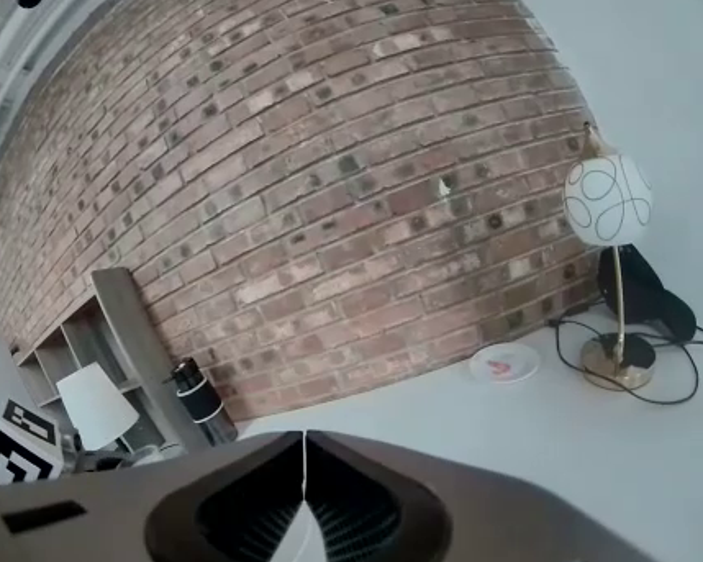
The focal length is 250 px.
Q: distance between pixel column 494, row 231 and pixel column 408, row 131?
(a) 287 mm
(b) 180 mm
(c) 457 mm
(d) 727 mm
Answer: (a) 287 mm
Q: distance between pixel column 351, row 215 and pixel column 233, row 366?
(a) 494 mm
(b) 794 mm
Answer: (a) 494 mm
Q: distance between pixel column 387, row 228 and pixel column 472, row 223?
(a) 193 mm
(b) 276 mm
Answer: (a) 193 mm
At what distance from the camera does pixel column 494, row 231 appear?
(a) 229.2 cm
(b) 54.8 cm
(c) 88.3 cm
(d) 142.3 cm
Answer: (b) 54.8 cm
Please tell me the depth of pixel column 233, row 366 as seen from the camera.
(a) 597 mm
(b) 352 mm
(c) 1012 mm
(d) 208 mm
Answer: (a) 597 mm
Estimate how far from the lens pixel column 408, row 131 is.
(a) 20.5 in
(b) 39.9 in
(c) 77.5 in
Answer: (a) 20.5 in
